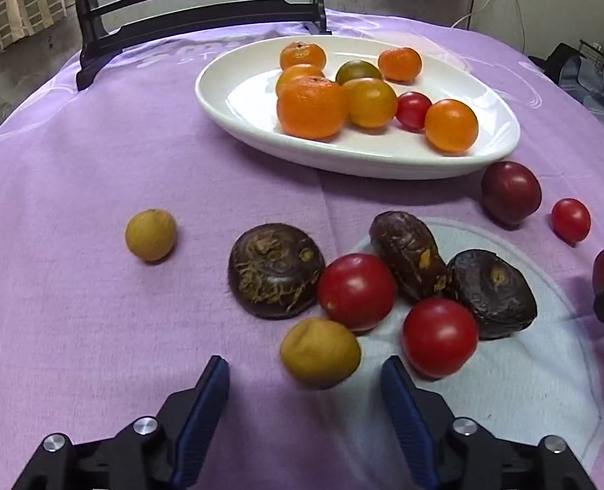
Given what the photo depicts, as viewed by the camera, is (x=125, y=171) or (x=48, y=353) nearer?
(x=48, y=353)

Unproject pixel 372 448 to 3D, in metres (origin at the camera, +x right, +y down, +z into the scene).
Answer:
(0.026, 0.074, 0.100)

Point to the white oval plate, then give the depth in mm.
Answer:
(245,109), 235 mm

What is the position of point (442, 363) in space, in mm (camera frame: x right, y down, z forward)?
(51, 42, 104)

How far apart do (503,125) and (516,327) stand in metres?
0.179

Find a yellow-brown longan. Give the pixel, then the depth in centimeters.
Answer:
(319, 352), 10.4 centimeters

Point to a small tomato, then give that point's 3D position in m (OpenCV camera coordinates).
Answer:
(570, 220), at (0.177, -0.023, 0.162)

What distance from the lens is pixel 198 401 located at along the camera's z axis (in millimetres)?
83

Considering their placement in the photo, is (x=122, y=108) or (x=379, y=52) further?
(x=379, y=52)

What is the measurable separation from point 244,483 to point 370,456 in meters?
0.047

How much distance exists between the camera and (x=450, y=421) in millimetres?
72

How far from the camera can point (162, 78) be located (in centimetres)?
30.3

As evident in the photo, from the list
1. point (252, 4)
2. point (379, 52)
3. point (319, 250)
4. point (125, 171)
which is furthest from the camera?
point (252, 4)

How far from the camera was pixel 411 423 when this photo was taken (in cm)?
7.8

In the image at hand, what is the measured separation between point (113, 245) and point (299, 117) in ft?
0.425

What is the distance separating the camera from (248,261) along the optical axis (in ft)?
0.429

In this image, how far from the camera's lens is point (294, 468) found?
0.096 meters

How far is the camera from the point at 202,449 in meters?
0.075

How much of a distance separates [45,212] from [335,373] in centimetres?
21.7

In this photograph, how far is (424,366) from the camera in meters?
0.108
